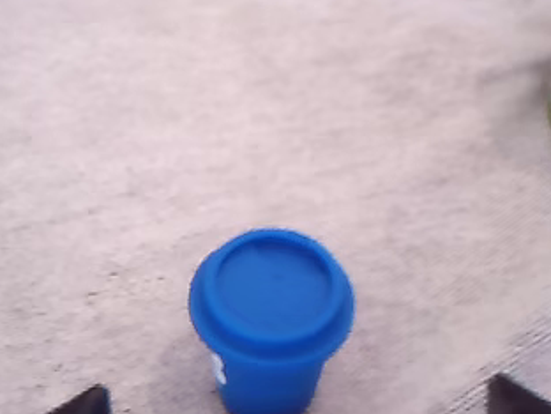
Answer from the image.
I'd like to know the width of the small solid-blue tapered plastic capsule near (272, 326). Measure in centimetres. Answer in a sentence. Width-wise, the small solid-blue tapered plastic capsule near (272, 326) comes in at 3.2 centimetres.
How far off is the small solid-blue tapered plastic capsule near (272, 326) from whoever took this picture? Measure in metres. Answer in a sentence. From the viewpoint of this photo, the small solid-blue tapered plastic capsule near (272, 326) is 0.165 metres away.
